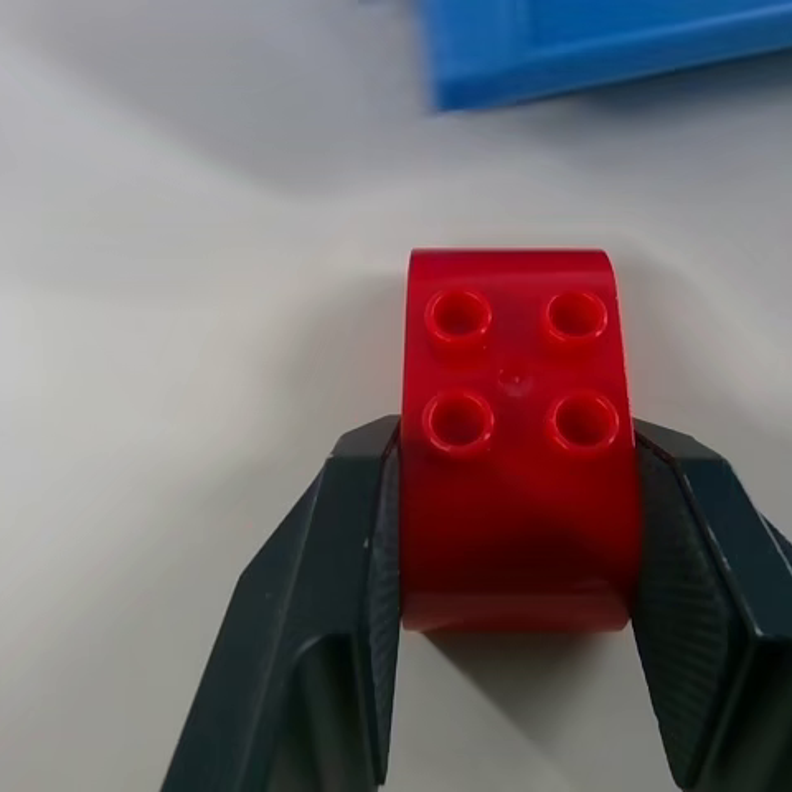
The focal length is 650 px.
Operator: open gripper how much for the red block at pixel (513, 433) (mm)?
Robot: 30
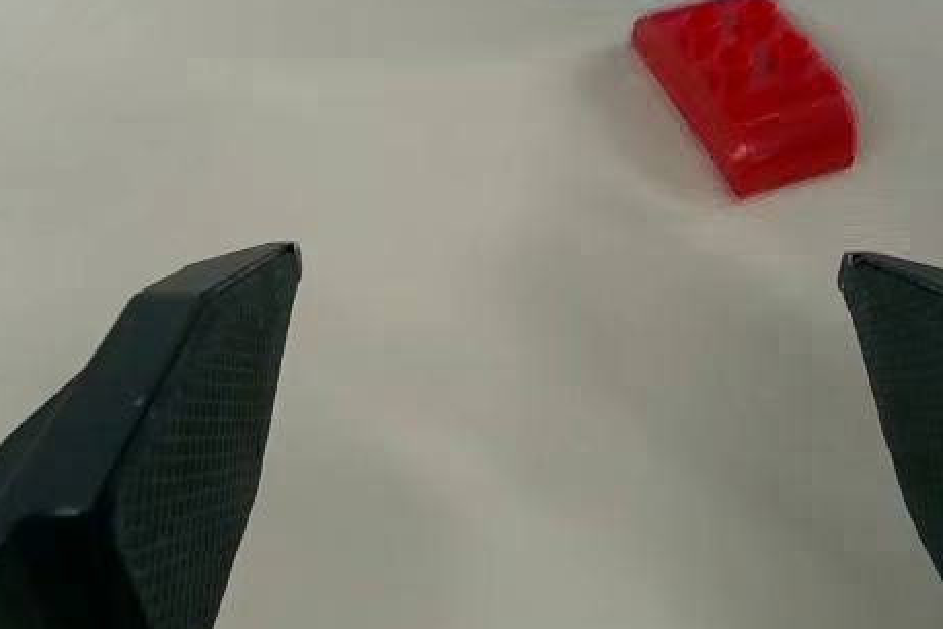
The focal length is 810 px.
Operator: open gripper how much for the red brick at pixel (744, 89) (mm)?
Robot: 33
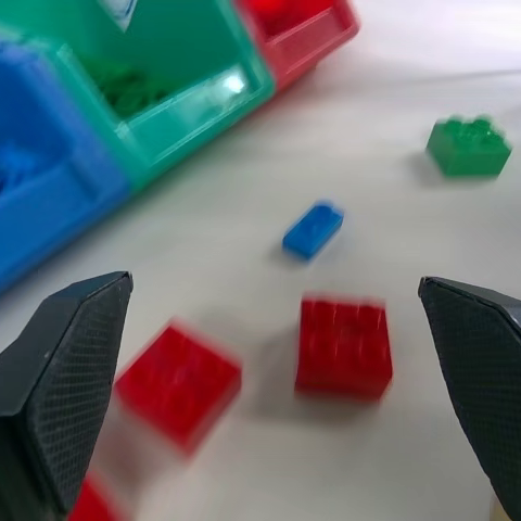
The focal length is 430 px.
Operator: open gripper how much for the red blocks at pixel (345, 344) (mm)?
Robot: 31
